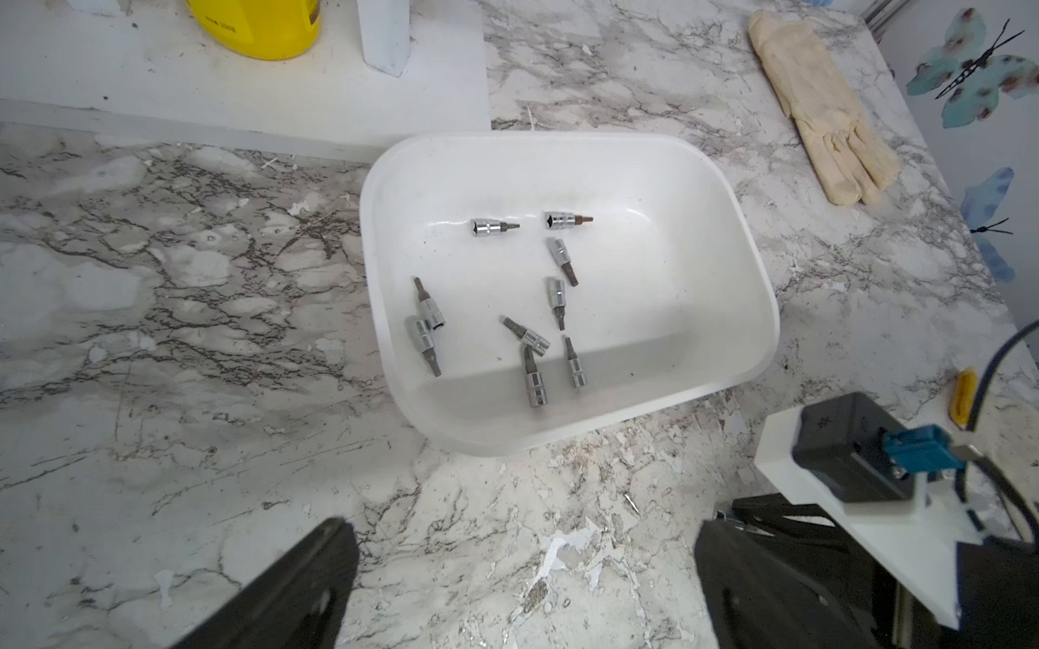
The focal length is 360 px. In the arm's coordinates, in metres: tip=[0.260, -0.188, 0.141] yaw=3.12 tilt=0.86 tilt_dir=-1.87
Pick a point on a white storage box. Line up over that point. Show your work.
White storage box: at (747, 270)
Spot straight below the gripper: (456, 501)
Gap right in the image ≈ 0.180 m
Gap up in the image ≈ 0.137 m
Image right, in the arm's axes = (cos(yaw), sin(yaw)) = (cos(3.12), sin(3.12)) = (-1.000, 0.022)
Image up, in the arm's axes = (-sin(yaw), cos(yaw)) = (-0.022, -1.000)
Move = gap right · image right + gap up · image up = 0.180 · (-1.000, 0.022) + 0.137 · (-0.022, -1.000) = (-0.183, -0.133) m
New position = tip + move = (0.260, -0.188) + (-0.183, -0.133) = (0.077, -0.321) m
Length of the move = √((-0.183)² + (-0.133)²) = 0.226 m
Lined up already (within 0.02 m)? 0.226 ≥ 0.02, so no
